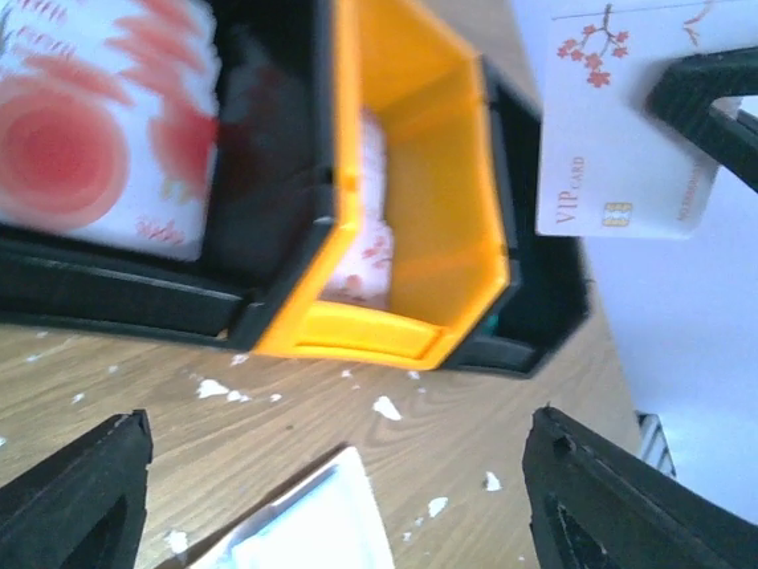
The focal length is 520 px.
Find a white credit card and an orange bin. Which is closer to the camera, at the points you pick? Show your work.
White credit card: pixel (620, 175), depth ≈ 18.1 cm
Orange bin: pixel (403, 65), depth ≈ 30.9 cm
Compare the depths: 18.1 < 30.9
Closer: white credit card
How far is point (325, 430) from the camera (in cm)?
26.0
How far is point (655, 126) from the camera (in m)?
0.166
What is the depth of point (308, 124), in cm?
19.3
